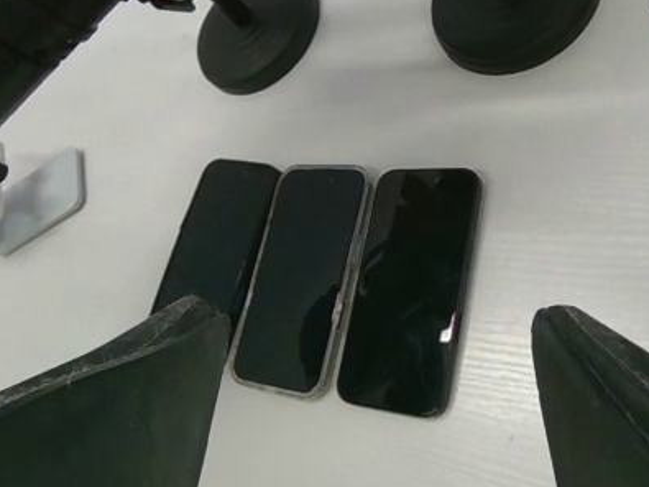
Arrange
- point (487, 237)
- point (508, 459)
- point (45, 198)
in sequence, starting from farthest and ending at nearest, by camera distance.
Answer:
1. point (45, 198)
2. point (487, 237)
3. point (508, 459)

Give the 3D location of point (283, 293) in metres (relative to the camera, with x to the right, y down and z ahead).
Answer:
(-0.025, 0.032, 0.465)

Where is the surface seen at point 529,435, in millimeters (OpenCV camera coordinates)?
(106, 98, 358)

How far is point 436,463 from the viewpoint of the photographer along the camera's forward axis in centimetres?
38.1

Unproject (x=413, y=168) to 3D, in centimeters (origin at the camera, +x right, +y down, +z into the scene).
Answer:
(5.6, -4.7, 44.1)

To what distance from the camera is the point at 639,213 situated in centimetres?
36.2

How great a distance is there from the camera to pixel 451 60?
0.462m

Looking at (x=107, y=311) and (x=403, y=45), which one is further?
(x=107, y=311)

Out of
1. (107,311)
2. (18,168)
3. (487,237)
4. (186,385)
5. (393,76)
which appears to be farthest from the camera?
(18,168)

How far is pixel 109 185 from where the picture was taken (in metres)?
0.618

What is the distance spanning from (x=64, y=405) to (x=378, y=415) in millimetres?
336

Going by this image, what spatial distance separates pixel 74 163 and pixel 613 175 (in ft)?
1.521

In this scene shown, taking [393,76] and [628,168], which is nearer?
[628,168]

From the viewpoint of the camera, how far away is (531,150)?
1.342 ft

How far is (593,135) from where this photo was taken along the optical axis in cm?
39.0

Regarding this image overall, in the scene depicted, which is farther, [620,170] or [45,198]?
[45,198]

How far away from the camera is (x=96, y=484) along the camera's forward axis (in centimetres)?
8.8

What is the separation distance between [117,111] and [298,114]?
206mm

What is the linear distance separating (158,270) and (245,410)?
144 millimetres

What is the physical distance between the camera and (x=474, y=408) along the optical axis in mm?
379

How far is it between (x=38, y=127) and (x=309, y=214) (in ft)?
1.204

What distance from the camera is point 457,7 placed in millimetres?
456

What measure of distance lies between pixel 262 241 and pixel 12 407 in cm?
40.8
